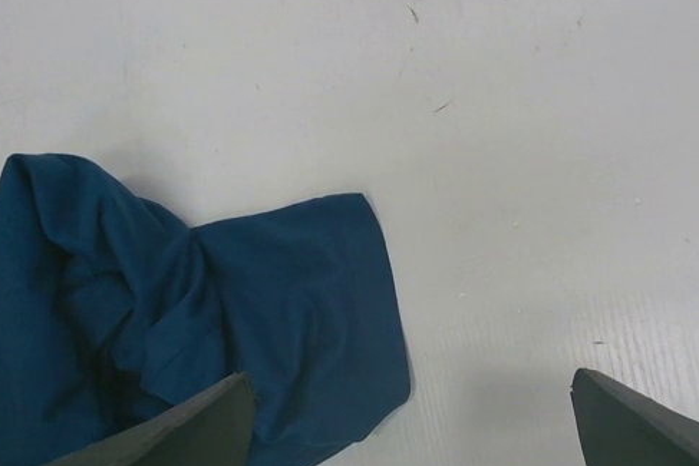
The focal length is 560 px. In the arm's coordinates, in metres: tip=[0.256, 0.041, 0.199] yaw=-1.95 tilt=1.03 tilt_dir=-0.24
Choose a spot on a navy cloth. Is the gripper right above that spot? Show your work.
Navy cloth: pixel (104, 311)
Where the gripper would land: (488, 387)
Gap right in the image ≈ -0.216 m
Gap up in the image ≈ 0.042 m
Image right, in the arm's axes = (cos(yaw), sin(yaw)) = (cos(-1.95), sin(-1.95)) = (-0.370, -0.929)
Image up, in the arm's axes = (-sin(yaw), cos(yaw)) = (0.929, -0.370)
Move = gap right × image right + gap up × image up = -0.216 × (-0.370, -0.929) + 0.042 × (0.929, -0.370) = (0.119, 0.185) m
New position = tip + move = (0.256, 0.041) + (0.119, 0.185) = (0.375, 0.226) m
Length of the move = √(0.119² + 0.185²) = 0.220 m
Lined up (within 0.02 m)? 0.220 ≥ 0.02, so no
